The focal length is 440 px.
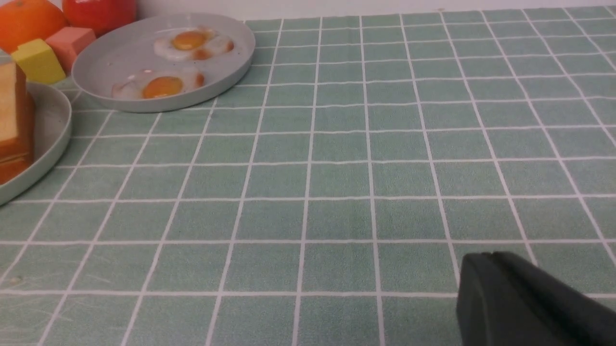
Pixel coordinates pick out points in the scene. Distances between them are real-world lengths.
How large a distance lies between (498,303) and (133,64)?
1.561 ft

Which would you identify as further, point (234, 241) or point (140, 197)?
point (140, 197)

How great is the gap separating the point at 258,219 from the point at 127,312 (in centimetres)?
10.0

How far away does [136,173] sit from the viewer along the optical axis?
35.4 cm

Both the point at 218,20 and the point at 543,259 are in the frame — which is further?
the point at 218,20

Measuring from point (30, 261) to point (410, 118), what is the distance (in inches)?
12.20

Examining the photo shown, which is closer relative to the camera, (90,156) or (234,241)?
(234,241)

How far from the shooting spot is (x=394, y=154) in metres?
0.352

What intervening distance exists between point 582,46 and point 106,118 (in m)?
0.485

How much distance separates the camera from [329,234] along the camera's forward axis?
296 millimetres

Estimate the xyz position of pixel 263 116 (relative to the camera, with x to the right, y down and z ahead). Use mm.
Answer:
(-50, -60, 402)

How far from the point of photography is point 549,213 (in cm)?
29.8

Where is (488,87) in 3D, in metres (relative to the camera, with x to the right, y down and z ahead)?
(0.162, -0.089, 0.413)

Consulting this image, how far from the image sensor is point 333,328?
0.247 m

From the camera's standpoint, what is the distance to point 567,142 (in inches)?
13.76

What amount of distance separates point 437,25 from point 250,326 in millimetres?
416

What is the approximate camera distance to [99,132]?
1.307 feet

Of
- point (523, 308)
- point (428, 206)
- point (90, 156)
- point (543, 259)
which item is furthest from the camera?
point (90, 156)

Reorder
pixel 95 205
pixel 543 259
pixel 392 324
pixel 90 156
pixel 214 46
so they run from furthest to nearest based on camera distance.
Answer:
pixel 214 46 > pixel 90 156 > pixel 95 205 > pixel 543 259 > pixel 392 324

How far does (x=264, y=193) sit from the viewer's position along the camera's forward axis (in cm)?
32.8

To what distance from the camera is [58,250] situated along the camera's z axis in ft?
0.987

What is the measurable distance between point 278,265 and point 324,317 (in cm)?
4.7

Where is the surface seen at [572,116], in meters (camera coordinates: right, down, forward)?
(0.217, -0.055, 0.373)
